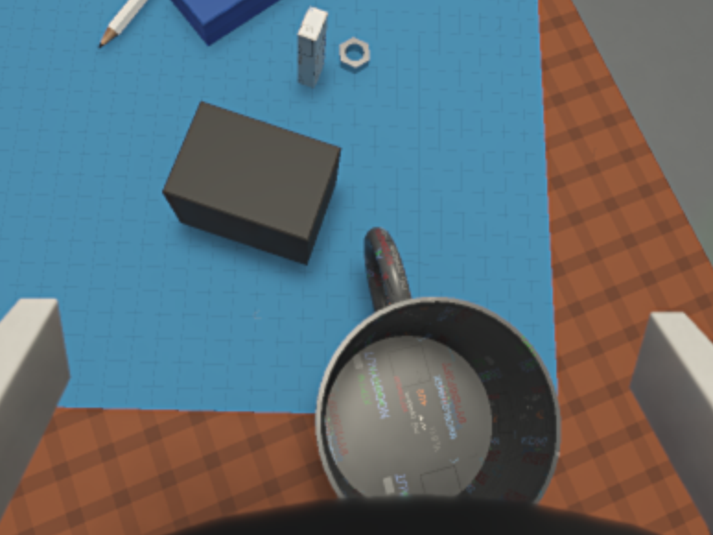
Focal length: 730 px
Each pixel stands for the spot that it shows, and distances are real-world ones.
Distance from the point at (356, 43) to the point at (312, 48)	4.9 cm
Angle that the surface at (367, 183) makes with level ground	0 degrees
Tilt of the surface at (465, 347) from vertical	6 degrees
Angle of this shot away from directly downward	13 degrees
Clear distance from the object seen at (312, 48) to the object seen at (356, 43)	0.9 cm
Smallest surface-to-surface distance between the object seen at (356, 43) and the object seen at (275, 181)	6.4 cm
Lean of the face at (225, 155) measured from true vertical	90 degrees
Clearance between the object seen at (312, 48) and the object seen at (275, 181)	4.8 cm
